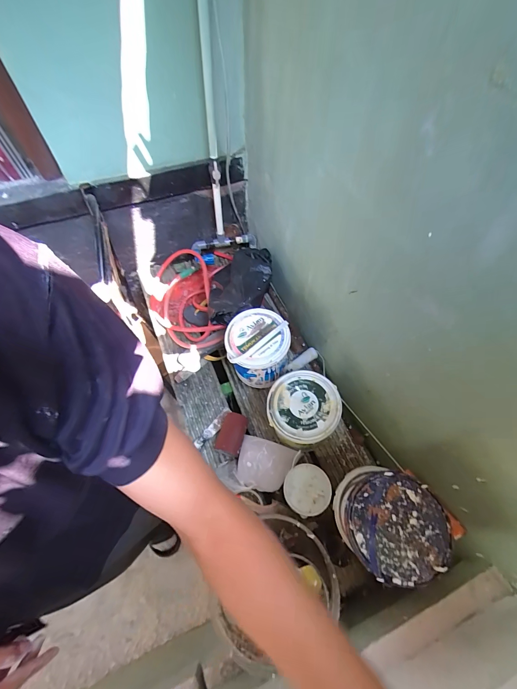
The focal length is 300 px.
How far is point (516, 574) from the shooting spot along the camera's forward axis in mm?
490

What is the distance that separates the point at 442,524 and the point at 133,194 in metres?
1.055

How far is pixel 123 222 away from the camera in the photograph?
37.70 inches

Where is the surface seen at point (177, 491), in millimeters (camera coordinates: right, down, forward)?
(-70, 127, 259)

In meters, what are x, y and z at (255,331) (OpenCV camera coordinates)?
(-0.009, -0.037, 0.835)

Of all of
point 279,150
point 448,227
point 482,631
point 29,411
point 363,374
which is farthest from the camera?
point 279,150

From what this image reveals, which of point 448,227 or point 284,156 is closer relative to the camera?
point 448,227

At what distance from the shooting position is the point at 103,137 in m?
0.768

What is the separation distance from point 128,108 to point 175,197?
0.820 ft

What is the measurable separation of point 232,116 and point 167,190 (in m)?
0.280

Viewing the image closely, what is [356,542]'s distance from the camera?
1.536ft

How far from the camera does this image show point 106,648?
42.42 inches

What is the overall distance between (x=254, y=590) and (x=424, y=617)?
44.2cm

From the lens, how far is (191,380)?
0.965m

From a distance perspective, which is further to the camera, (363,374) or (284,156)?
(284,156)

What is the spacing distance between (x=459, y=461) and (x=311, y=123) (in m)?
0.778

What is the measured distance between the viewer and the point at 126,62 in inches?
27.41

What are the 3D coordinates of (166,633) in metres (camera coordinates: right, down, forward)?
(-0.335, 1.057, 1.097)

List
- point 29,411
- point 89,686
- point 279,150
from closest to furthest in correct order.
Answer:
1. point 29,411
2. point 279,150
3. point 89,686

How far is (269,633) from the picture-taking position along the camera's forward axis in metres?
0.251

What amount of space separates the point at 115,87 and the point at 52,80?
0.129 meters

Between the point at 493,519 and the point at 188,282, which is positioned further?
the point at 188,282

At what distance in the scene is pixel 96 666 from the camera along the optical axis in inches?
41.70
